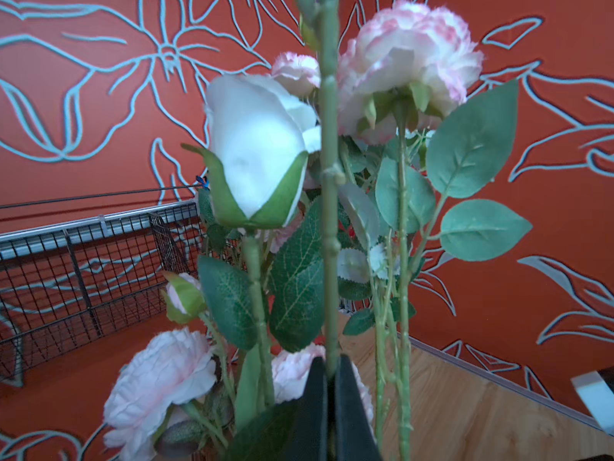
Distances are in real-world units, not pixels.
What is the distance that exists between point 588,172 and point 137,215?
75.8 cm

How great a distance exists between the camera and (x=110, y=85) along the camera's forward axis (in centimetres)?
44.5

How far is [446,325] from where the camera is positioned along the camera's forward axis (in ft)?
2.108

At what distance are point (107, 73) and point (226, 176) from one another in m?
0.500

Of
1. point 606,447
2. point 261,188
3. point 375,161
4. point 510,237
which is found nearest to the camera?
point 261,188

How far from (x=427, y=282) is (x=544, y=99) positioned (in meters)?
0.432

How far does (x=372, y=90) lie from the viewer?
123mm

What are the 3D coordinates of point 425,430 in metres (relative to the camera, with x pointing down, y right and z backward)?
(0.328, 0.209, -0.446)

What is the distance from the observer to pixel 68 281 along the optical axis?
0.447 m

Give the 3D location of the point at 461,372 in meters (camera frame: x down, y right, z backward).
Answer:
(0.288, 0.339, -0.544)

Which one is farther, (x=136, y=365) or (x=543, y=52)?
(x=543, y=52)

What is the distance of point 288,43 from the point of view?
64.9 cm

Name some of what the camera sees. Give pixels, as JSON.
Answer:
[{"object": "knobbly green stem", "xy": [329, 179]}]

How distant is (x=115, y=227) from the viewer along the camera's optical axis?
450 mm

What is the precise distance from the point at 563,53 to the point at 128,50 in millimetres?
714

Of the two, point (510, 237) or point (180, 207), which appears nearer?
point (510, 237)

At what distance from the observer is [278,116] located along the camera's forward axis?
9.4cm

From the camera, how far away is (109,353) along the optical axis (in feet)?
1.645
